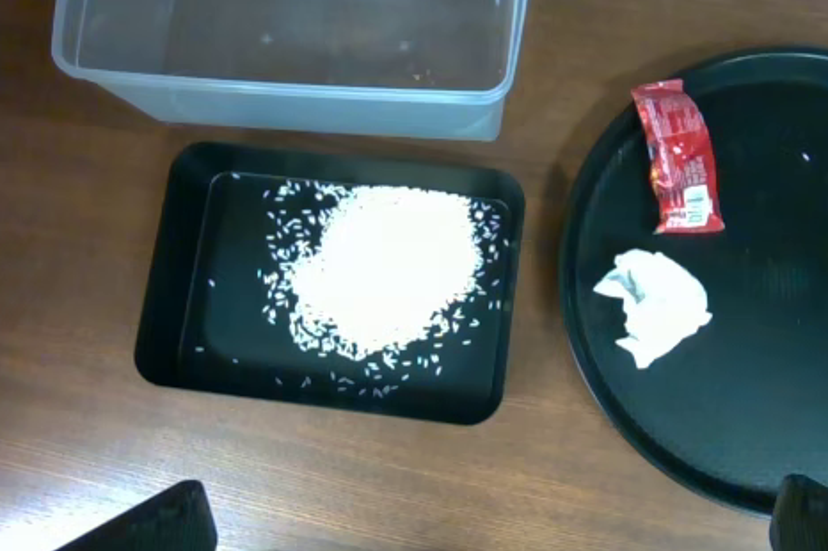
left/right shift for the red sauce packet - 13.8 cm right
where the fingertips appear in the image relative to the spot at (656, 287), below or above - below
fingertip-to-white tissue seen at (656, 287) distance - 35.3 cm
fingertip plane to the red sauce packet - 36.2 cm
